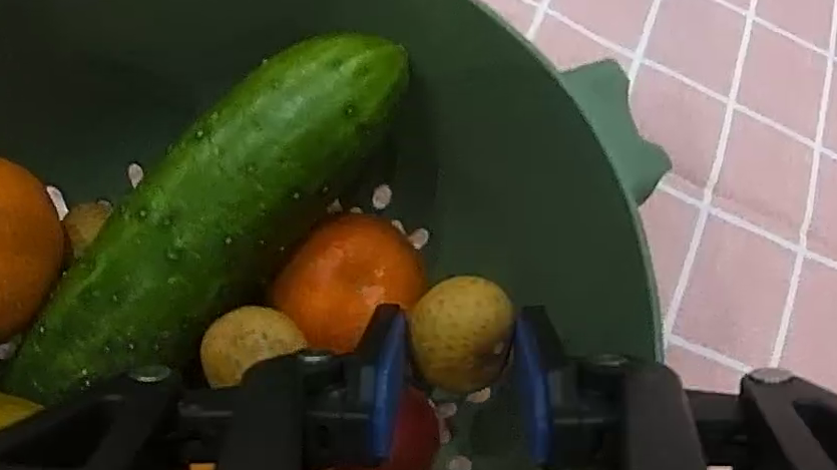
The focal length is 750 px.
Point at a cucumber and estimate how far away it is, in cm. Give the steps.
Position in the image: (254, 173)
Edges: (148, 171), (268, 276)
Span in pixels = √((268 − 148)² + (276 − 171)²) = 159 px
Actual span ≈ 3.4 cm
Distance = focal length × actual span ÷ span in pixels = 750 × 3.4 ÷ 159 = 16.0 cm
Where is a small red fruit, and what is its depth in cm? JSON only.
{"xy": [415, 441], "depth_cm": 16.0}
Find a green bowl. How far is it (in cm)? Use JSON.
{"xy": [109, 33], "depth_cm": 16.2}
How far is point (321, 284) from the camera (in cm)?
15.8
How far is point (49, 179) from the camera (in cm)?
17.4
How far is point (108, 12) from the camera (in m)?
0.16
